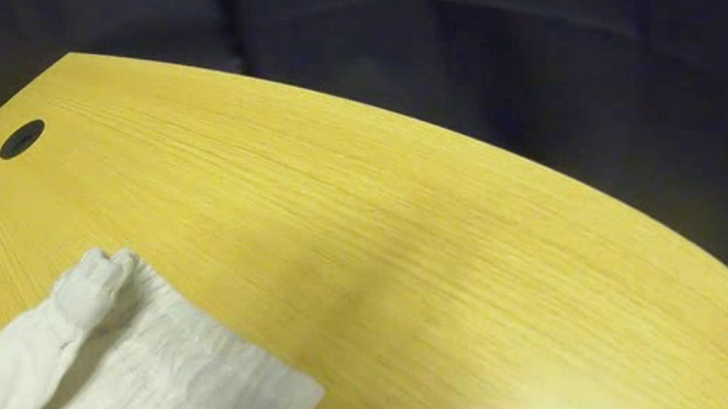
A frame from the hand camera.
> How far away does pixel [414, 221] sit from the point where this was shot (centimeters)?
20.3 cm
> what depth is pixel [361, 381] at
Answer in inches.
6.0 in
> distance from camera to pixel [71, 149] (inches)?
11.3 in
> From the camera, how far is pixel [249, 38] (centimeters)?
49.1 cm
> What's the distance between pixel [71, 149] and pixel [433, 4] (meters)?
0.358 m
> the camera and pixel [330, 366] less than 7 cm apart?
No
